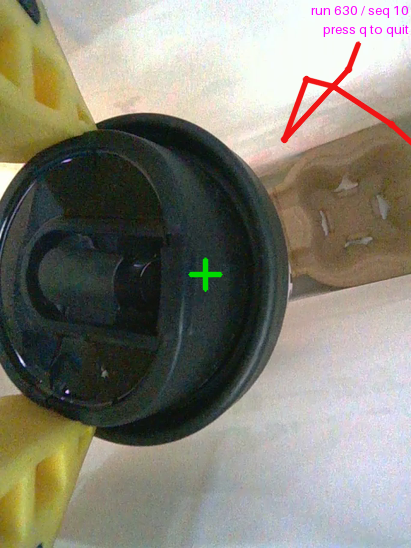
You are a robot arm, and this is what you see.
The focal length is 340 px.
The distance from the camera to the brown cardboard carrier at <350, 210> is 28.1 cm.
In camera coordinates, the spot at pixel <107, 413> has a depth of 7.2 cm.
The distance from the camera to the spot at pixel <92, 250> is 7.7 cm.
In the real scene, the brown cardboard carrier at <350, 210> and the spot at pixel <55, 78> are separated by 26.2 cm, point to point.
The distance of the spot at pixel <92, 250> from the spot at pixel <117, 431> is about 4.9 cm.
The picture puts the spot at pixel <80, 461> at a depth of 7.9 cm.
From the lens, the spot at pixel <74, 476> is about 7.6 cm away.
